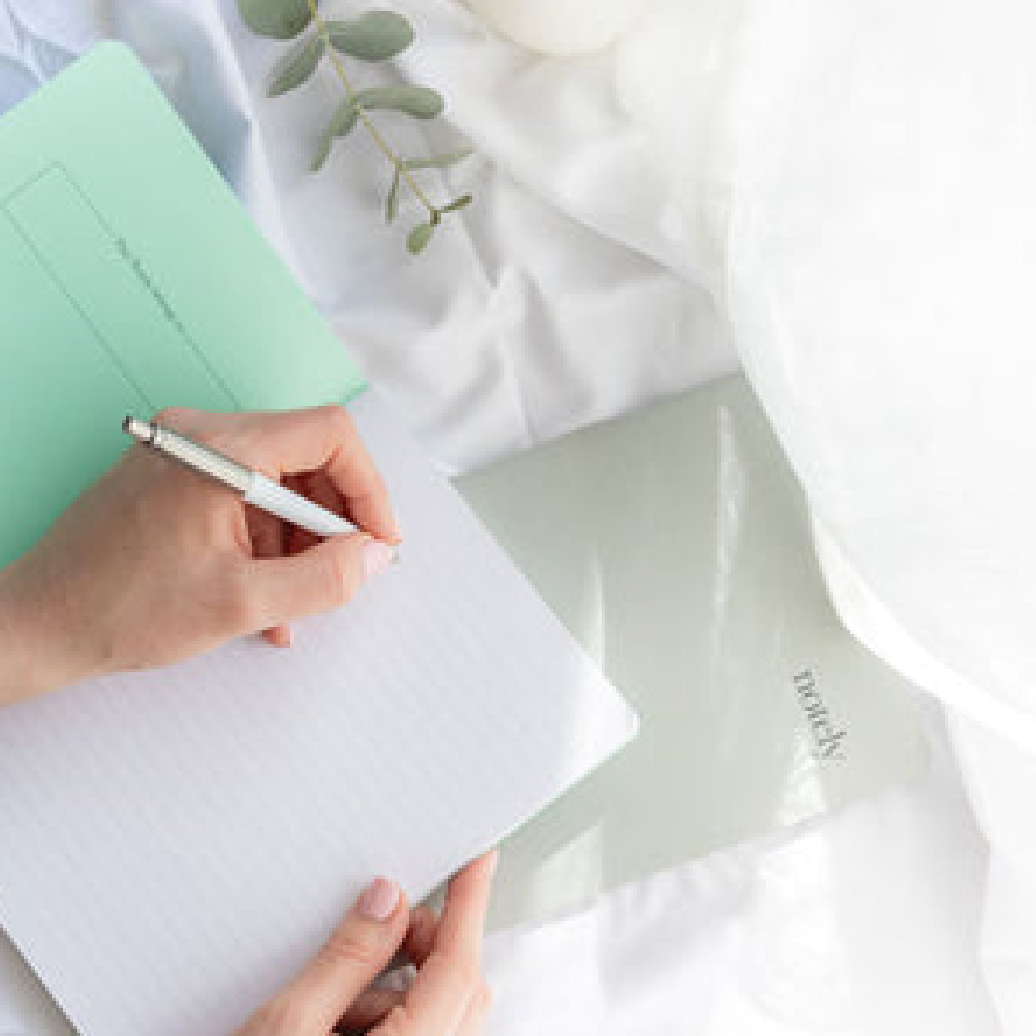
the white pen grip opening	0.8 cm
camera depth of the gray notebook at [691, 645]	80.2 cm
